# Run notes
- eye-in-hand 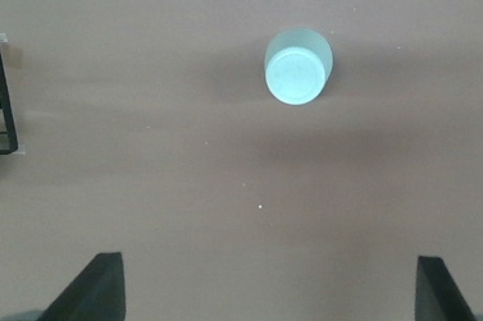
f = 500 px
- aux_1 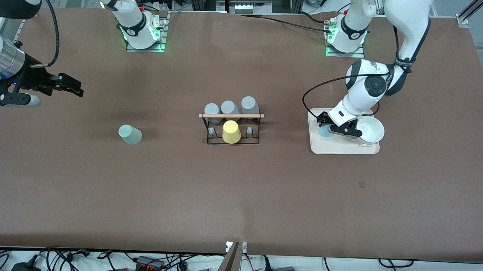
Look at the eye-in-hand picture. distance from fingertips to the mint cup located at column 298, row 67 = 12.3 inches
